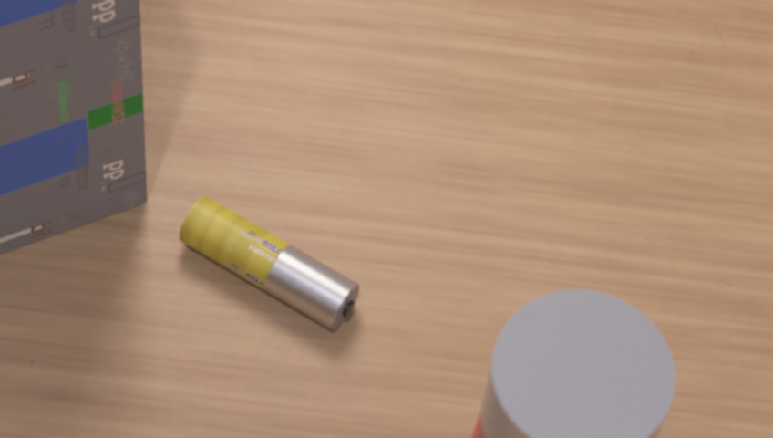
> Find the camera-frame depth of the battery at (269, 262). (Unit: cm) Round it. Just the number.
63
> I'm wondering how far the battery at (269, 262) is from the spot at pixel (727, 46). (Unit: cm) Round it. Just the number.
16
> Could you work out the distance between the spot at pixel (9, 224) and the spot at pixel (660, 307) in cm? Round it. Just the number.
18
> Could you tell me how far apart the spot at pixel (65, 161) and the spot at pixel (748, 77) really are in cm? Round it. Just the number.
21
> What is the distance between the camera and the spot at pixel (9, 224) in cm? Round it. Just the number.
63
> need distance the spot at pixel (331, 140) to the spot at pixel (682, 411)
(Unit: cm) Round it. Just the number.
13
